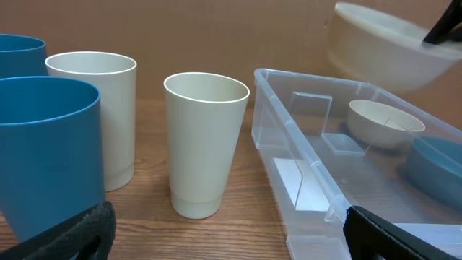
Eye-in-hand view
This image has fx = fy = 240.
sideways offset the blue bowl at x=434, y=168 vs gripper
Answer in cm. Format: JSON Positive means right.
Answer: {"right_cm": 32.2}
Would a 11 centimetres advance of the TCP along its approach vector fall short of the blue bowl at x=434, y=168? Format: JSON
Answer: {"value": true}
